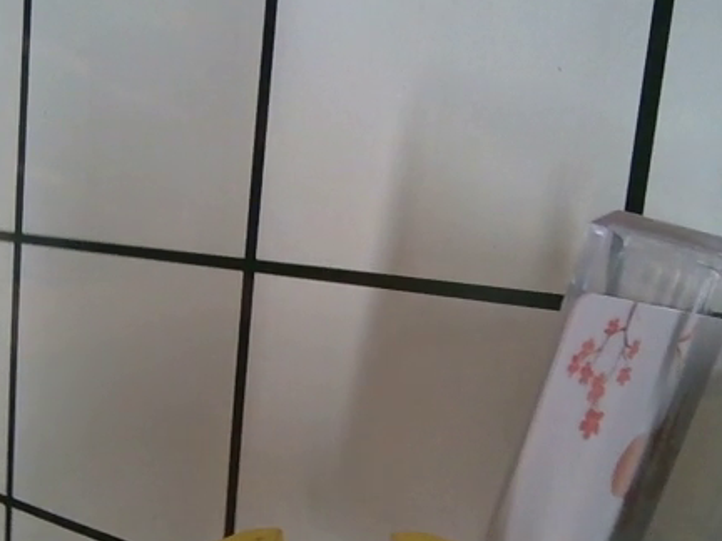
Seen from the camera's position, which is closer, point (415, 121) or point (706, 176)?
point (706, 176)

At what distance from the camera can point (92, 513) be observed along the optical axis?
220 mm

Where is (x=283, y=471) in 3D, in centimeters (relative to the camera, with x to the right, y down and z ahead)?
(-2.3, 5.9, 18.9)

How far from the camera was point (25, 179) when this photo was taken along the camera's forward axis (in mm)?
231

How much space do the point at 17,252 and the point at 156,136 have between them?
0.245 ft

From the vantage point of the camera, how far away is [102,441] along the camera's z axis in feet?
0.713

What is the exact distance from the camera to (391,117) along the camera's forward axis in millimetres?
175

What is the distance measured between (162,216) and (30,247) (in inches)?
2.42

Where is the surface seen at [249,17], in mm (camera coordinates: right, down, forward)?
(-32, -72, 193)

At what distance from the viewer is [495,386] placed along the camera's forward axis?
16.4 cm

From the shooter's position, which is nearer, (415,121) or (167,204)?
(415,121)

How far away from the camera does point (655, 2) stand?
5.93 inches

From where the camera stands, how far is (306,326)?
0.185m

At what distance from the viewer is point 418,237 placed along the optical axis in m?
0.172

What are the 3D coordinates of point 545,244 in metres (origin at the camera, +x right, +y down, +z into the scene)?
(0.043, -0.006, 0.159)

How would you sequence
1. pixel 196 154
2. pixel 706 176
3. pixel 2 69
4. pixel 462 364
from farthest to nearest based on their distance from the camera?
pixel 2 69
pixel 196 154
pixel 462 364
pixel 706 176

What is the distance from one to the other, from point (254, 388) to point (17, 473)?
0.375 ft

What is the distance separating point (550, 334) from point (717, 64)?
0.220 ft

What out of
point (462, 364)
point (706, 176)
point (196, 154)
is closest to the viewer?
point (706, 176)

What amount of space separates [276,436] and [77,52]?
0.143 m

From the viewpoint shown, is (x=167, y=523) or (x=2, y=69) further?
(x=2, y=69)

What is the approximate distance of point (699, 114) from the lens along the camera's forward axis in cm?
14.7

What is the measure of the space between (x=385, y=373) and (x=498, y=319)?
34 millimetres
